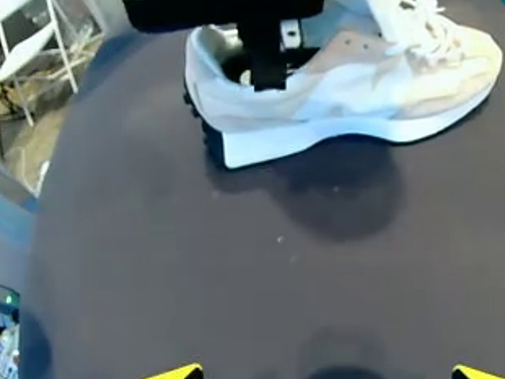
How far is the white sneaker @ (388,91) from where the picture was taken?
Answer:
24.6 centimetres
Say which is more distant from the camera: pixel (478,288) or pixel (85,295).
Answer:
pixel (85,295)
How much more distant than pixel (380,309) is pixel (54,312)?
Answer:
7.6 centimetres
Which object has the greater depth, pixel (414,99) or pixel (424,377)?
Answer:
pixel (414,99)
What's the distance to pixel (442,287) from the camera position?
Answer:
21.7 centimetres
